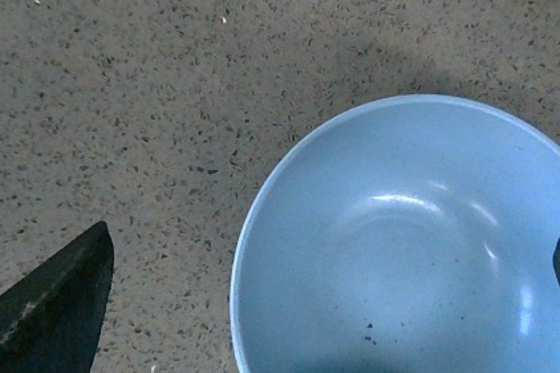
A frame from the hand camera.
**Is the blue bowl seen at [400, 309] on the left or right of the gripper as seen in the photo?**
Right

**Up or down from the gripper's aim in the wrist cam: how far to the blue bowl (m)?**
Down by 0.104 meters

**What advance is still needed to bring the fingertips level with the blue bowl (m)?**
Around 0.075 meters

